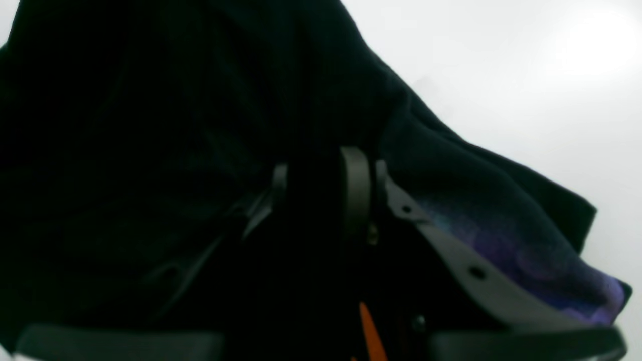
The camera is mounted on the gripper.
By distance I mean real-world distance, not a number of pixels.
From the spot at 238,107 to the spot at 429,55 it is 9cm.
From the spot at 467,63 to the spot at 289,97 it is 8cm.
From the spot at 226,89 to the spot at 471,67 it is 11cm.
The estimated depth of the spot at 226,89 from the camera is 12cm.
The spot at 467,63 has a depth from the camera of 12cm.
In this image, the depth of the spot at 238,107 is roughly 12cm.
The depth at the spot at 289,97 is 12cm.
